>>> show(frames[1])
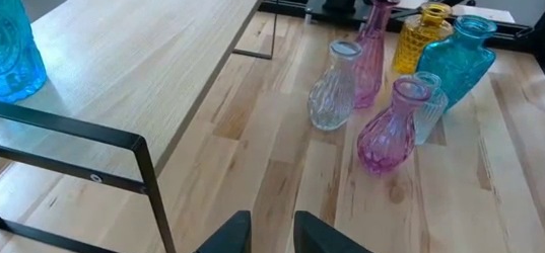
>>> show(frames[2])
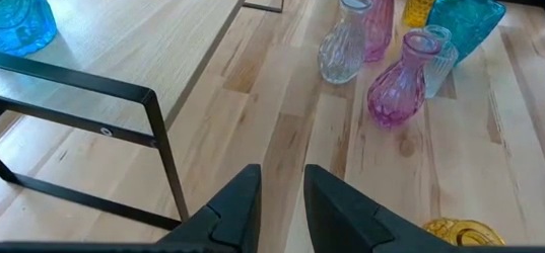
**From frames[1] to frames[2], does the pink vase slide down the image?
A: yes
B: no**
B

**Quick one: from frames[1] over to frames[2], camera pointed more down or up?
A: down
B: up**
A

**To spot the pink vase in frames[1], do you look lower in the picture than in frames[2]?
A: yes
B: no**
A

